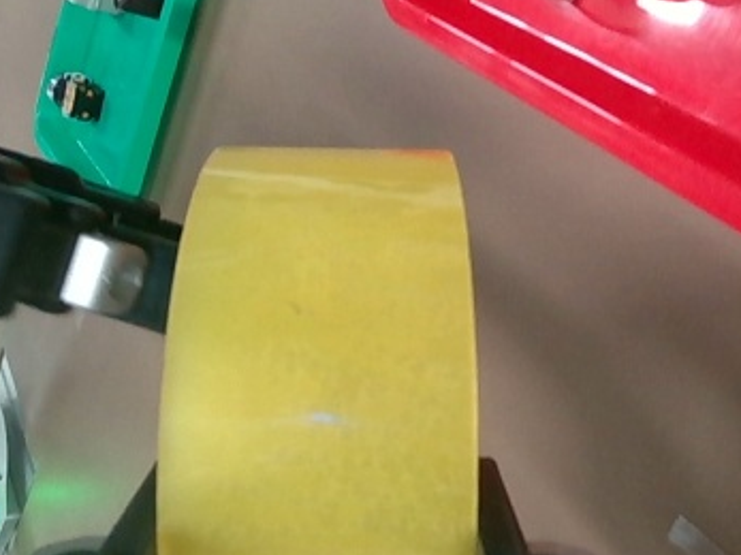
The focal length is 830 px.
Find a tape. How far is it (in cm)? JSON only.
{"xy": [317, 372], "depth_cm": 12.8}
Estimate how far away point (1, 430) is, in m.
0.910
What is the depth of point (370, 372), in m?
0.128
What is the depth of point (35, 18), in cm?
101.3
